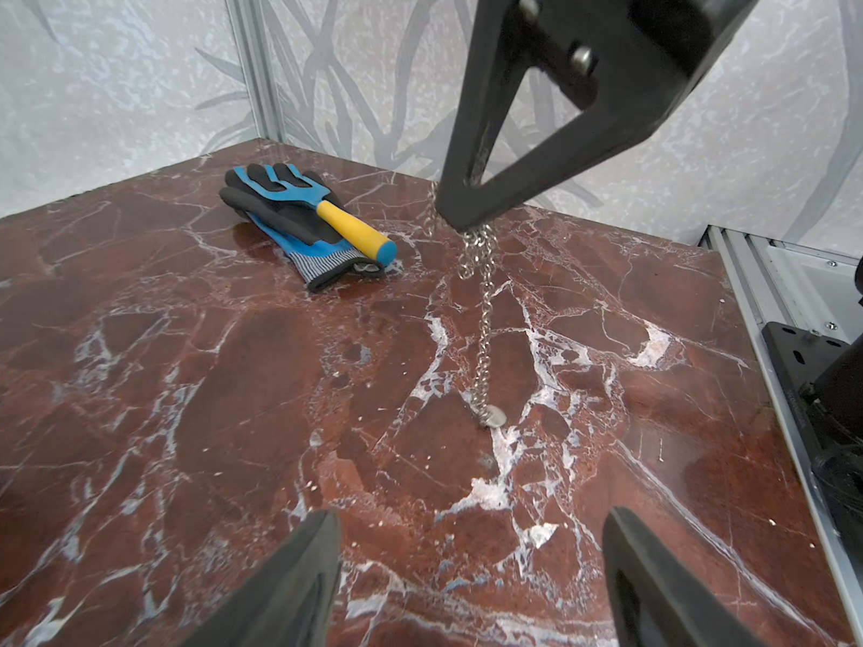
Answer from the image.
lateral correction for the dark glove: Left
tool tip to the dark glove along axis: 29.1 centimetres
